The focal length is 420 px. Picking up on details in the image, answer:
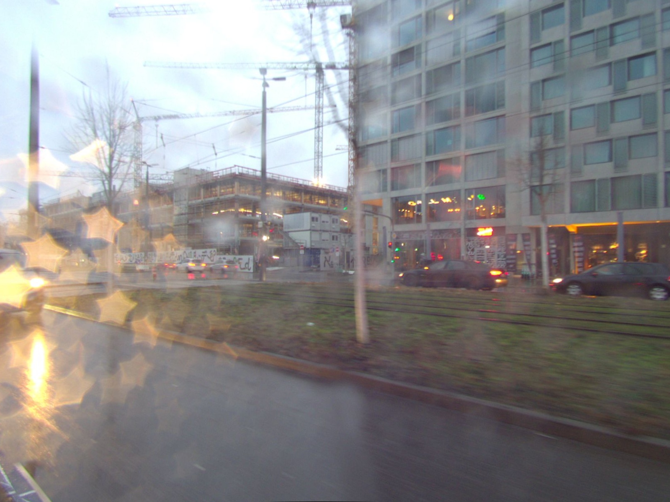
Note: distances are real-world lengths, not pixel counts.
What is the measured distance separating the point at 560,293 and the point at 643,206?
75.3ft

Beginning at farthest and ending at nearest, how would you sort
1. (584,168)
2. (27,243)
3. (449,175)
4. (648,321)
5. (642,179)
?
(449,175) > (584,168) > (642,179) > (27,243) > (648,321)

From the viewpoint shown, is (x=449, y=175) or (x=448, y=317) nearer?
(x=448, y=317)

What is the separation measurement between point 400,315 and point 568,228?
97.3 feet

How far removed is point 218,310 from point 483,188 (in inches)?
1347

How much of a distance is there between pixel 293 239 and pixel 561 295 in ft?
178

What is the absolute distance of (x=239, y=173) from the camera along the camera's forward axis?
7256 cm

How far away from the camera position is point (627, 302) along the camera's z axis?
12.7m

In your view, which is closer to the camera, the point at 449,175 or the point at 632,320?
the point at 632,320

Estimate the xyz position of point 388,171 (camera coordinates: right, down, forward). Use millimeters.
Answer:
(5890, -8553, 46398)

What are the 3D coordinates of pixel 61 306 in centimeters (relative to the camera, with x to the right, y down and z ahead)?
(-800, 159, 1202)

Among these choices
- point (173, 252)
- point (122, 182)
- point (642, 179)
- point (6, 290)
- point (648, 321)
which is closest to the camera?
point (648, 321)

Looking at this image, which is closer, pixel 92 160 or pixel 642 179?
pixel 92 160

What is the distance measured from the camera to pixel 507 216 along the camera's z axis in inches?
1496

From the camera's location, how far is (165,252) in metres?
74.5

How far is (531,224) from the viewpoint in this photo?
3481 centimetres

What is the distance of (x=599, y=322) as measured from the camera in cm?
839

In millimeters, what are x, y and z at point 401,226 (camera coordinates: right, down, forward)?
(7158, -2554, 45117)

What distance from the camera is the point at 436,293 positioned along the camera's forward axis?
15964 mm

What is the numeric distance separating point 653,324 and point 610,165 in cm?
2827

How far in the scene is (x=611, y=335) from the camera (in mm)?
6960

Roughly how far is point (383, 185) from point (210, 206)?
39148 mm

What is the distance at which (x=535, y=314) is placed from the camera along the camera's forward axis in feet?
32.8
